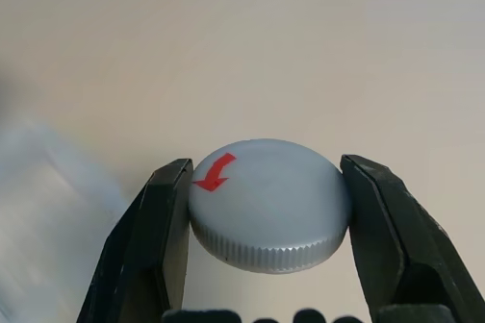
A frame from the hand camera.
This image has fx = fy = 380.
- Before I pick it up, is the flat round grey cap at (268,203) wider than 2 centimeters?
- yes
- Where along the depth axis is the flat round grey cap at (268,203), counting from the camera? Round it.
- 4 inches
